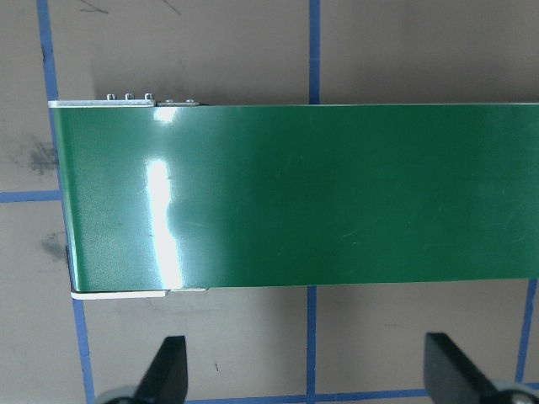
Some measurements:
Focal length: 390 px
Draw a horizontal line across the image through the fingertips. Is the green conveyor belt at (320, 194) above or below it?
above

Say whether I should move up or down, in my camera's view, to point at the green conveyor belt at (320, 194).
up

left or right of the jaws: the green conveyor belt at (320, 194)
right

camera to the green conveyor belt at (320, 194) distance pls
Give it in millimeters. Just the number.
321

